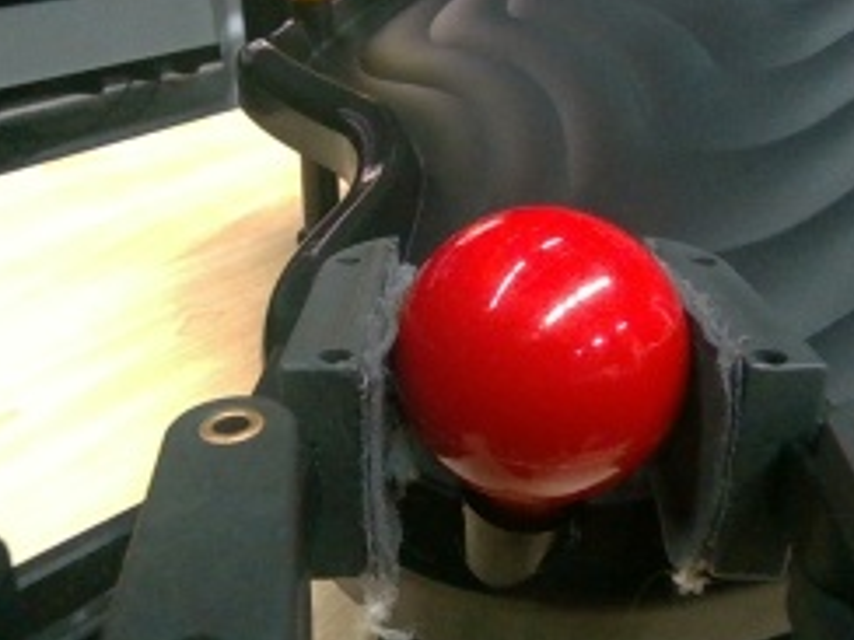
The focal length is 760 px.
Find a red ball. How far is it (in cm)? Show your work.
Location: (544, 340)
Endpoints: (439, 250), (647, 457)
Apparent span = √((647 - 439)² + (457 - 250)²) = 293 px
True span ≈ 3.3 cm
Distance = focal length · true span / apparent span = 760 · 3.3 / 293 = 8.6 cm
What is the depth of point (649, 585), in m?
0.095
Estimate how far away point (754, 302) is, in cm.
8.8
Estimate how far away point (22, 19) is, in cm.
149.2
